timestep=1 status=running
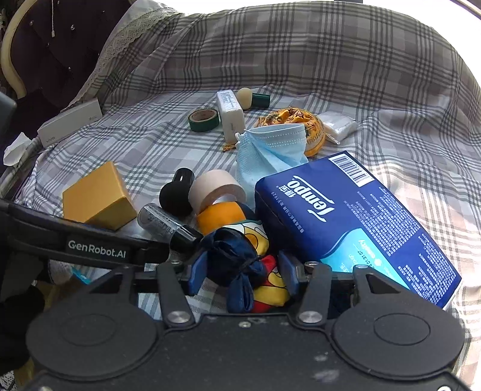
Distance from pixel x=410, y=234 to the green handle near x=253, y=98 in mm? 318 millimetres
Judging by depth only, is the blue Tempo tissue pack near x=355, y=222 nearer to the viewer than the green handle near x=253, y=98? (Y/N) Y
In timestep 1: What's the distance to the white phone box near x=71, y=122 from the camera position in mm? 404 millimetres
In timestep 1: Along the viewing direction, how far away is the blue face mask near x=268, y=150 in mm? 217 millimetres
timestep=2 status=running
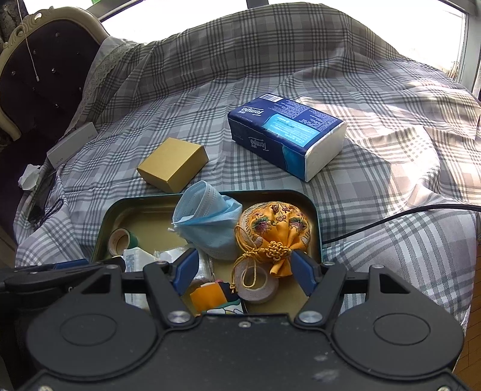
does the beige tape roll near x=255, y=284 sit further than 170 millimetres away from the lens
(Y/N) Y
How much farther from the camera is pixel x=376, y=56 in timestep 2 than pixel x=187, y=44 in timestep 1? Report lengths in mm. 107 millimetres
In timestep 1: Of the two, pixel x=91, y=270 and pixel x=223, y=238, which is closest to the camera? Pixel x=223, y=238
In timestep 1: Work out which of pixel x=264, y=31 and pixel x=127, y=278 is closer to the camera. Pixel x=127, y=278
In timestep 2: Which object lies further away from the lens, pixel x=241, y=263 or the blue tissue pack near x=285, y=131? The blue tissue pack near x=285, y=131
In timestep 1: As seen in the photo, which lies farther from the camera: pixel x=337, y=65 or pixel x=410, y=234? Pixel x=337, y=65
